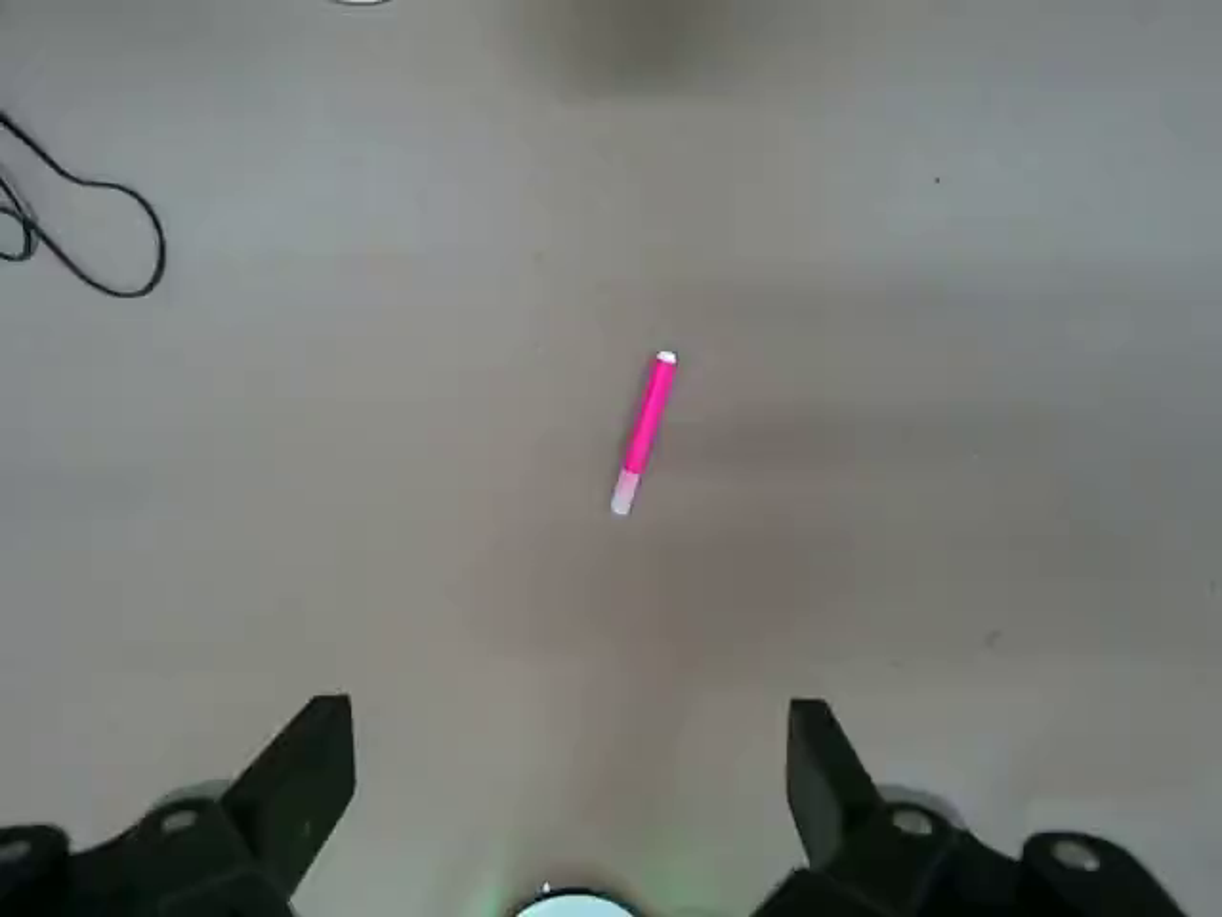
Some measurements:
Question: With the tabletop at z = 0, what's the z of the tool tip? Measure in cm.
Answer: 42.7cm.

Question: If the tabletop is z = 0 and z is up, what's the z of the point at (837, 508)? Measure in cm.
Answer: 0.0cm.

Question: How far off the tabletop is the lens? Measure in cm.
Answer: 56.3cm.

